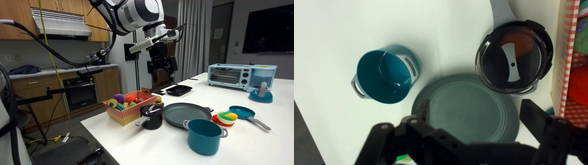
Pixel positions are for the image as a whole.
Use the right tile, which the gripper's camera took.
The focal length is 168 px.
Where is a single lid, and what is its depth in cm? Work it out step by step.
Pixel: (512, 60)
Opposite edges: (476, 59), (546, 59)
Apparent size = 546 - 476 = 70 px
Real size: about 11.2 cm
Distance = focal length * real size / apparent size = 168 * 11.2 / 70 = 26.9 cm
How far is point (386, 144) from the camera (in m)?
0.093
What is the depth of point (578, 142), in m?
0.111
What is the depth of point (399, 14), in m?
0.362
